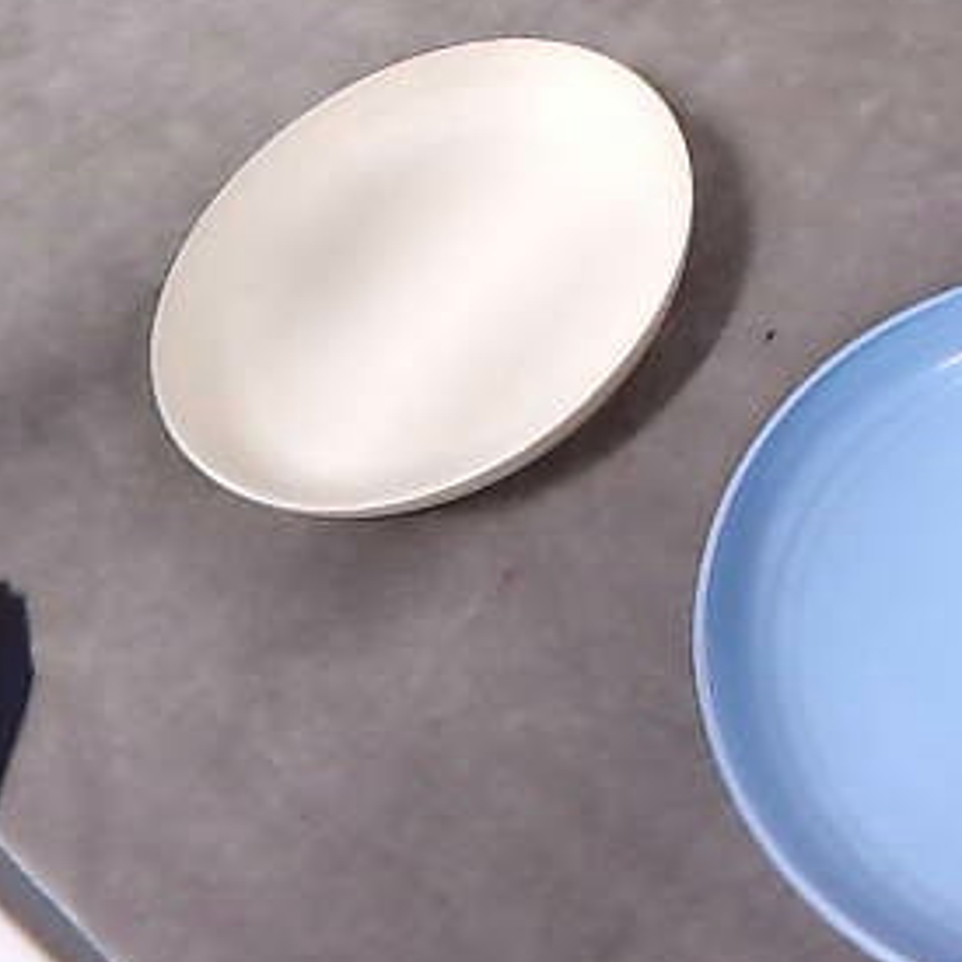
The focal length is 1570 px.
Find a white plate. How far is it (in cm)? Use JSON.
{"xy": [425, 278], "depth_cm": 55.8}
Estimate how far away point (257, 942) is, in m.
0.428
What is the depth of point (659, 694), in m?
0.431
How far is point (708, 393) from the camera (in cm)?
48.7
